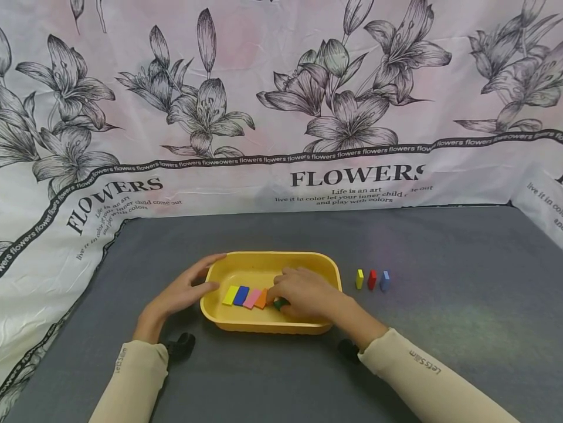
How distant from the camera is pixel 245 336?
499mm

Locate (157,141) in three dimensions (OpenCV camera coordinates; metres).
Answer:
(-0.278, -0.172, 0.615)

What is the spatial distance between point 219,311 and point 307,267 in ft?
0.636

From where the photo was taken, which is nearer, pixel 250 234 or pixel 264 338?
pixel 264 338

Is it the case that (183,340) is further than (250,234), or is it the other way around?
(250,234)

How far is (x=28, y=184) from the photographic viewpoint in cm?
45.6

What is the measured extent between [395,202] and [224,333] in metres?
0.516

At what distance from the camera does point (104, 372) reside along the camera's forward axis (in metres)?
0.461

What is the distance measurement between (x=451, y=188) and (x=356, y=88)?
366 mm

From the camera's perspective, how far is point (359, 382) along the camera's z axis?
450 millimetres

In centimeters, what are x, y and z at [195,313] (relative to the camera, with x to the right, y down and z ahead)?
(-16.6, 21.7, 53.8)

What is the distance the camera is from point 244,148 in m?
0.619

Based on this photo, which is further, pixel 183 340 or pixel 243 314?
pixel 243 314

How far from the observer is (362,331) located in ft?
1.312

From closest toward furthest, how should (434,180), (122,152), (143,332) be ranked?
(143,332) → (122,152) → (434,180)

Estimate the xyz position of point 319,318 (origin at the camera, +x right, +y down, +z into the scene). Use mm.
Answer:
(58, 183, 444)

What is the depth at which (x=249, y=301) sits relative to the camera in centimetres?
55.2

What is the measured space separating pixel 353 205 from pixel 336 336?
1.175 ft

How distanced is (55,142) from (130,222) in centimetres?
31.2

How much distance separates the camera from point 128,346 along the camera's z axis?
40.8 cm

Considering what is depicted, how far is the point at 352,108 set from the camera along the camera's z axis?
0.564 meters

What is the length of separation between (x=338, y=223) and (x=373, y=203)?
0.100 m

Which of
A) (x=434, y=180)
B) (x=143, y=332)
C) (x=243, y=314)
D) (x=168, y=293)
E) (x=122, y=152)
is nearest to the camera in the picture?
(x=143, y=332)
